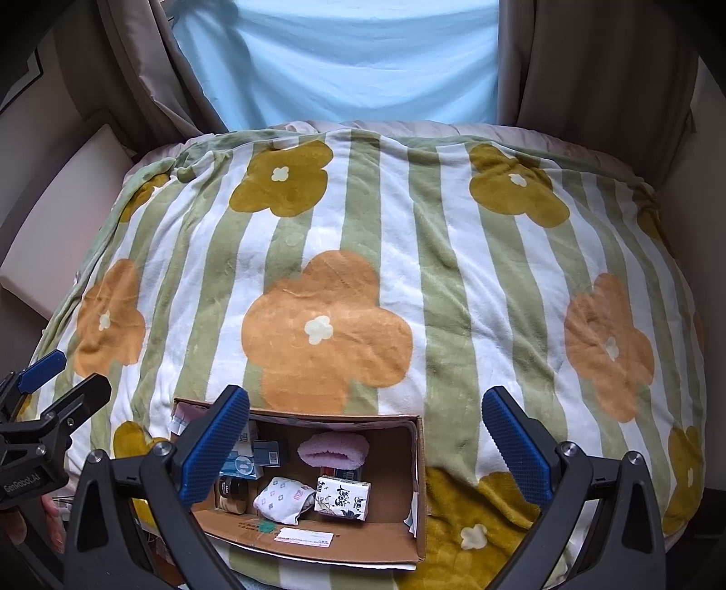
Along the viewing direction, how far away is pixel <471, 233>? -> 0.464 m
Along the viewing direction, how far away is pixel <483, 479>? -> 0.284 m
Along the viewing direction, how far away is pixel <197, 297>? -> 0.458 m
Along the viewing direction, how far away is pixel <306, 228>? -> 0.498 m
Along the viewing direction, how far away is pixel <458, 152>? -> 0.548 m
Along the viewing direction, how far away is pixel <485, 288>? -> 0.406 m
